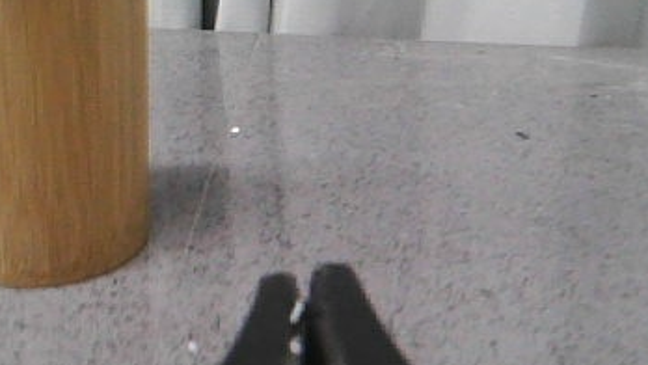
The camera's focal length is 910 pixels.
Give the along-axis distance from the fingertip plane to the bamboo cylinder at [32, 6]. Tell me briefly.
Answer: 20.3 cm or so.
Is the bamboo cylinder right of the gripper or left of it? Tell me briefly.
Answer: Left, as far as I can tell.
